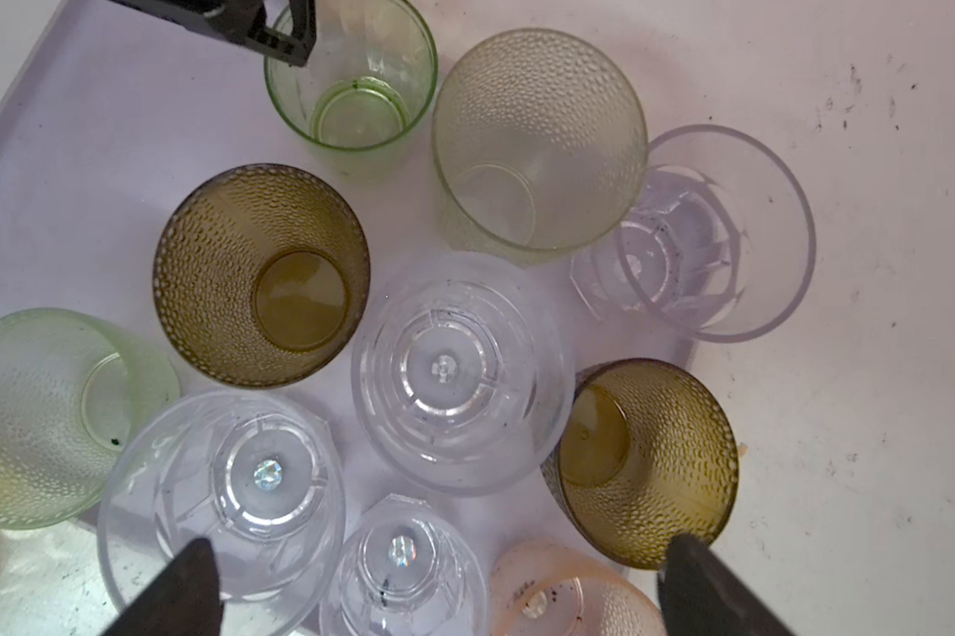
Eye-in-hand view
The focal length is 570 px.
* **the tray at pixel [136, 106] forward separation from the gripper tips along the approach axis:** 0.248 meters
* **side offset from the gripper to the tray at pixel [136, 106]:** 0.169 meters left
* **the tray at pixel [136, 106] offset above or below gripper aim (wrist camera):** 0.012 meters up
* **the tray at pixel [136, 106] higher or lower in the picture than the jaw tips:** higher
